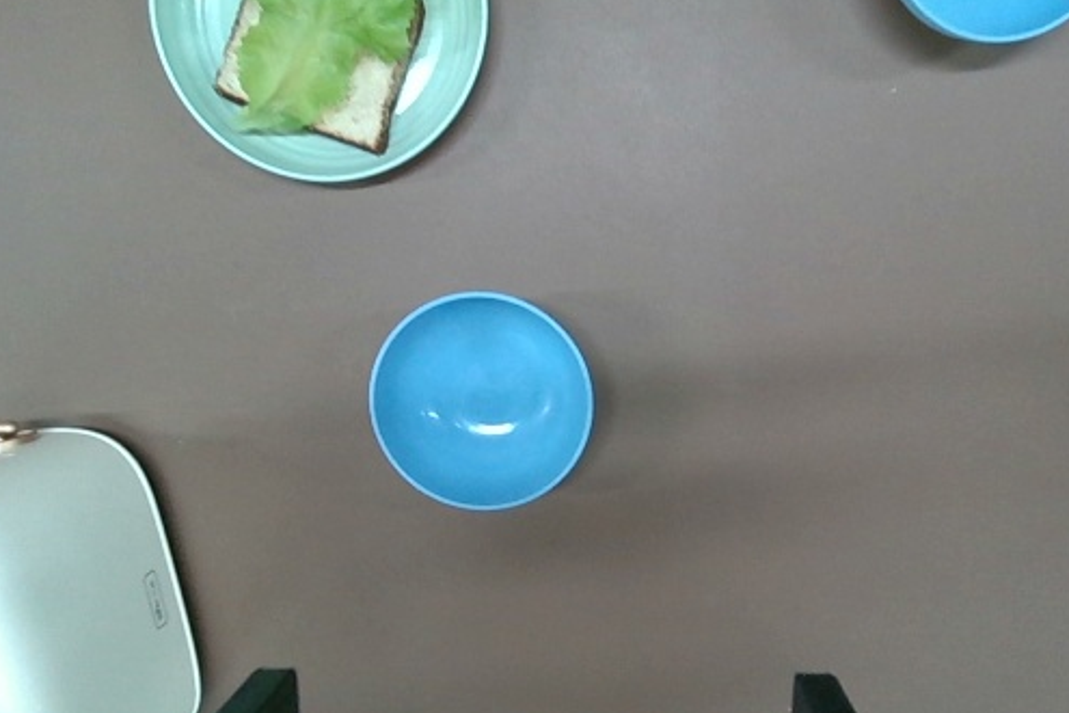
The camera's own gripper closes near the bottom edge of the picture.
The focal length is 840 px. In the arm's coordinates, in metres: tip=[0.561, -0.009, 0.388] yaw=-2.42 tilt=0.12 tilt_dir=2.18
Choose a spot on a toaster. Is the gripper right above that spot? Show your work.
Toaster: at (50, 657)
Spot straight below the gripper: (594, 343)
Offset right in the picture ≈ -0.289 m
Offset up in the picture ≈ -0.137 m
Picture right, in the arm's axes = (cos(yaw), sin(yaw)) = (cos(-2.42), sin(-2.42)) = (-0.751, -0.661)
Picture up, in the arm's axes = (-sin(yaw), cos(yaw)) = (0.661, -0.751)
Move = offset right × picture right + offset up × picture up = -0.289 × (-0.751, -0.661) + (-0.137) × (0.661, -0.751) = (0.126, 0.294) m
Target = tip + move = (0.561, -0.009) + (0.126, 0.294) = (0.687, 0.285) m
Distance to move = √(0.126² + 0.294²) = 0.320 m
Lined up (within 0.02 m)? 0.320 ≥ 0.02, so no
